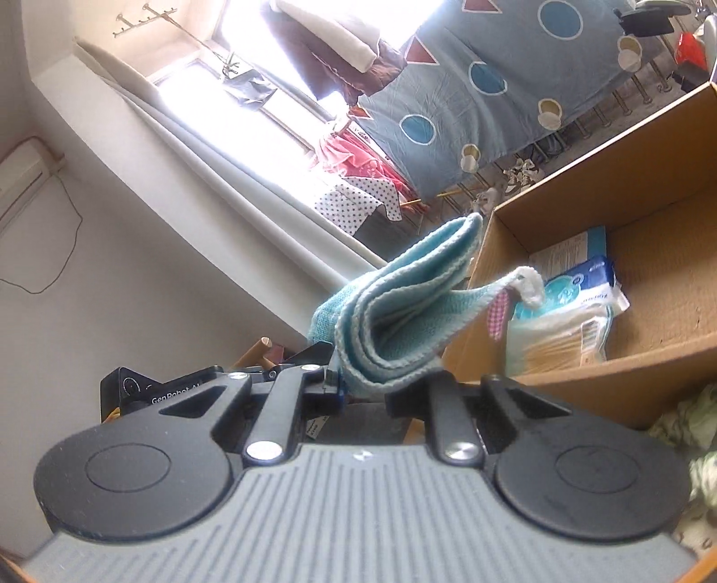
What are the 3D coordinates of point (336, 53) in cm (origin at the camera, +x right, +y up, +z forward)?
(-13.4, 101.3, 127.7)

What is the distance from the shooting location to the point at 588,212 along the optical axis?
37.2 centimetres

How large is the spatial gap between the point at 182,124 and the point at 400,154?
136.7 centimetres

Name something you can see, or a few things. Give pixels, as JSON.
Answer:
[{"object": "green-white crumpled cloth", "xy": [690, 431]}]

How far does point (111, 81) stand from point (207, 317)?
57.49 inches

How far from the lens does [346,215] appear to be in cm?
166.6

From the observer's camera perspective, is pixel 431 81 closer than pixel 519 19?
No

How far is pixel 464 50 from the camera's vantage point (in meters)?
1.377

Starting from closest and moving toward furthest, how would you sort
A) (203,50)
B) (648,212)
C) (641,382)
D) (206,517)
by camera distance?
(206,517), (641,382), (648,212), (203,50)

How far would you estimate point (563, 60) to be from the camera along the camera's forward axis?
1.135 m

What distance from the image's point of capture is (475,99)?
5.117ft

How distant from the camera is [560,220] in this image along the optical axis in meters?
0.406

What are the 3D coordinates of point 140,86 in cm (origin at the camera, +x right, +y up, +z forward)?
(-116.9, 98.5, 123.3)

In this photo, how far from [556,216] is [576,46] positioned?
1368 mm

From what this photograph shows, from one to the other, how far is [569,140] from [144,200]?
6.951 feet

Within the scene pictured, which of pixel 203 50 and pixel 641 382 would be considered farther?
pixel 203 50

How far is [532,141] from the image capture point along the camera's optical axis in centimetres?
156.0

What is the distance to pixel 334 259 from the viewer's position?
138.3 centimetres
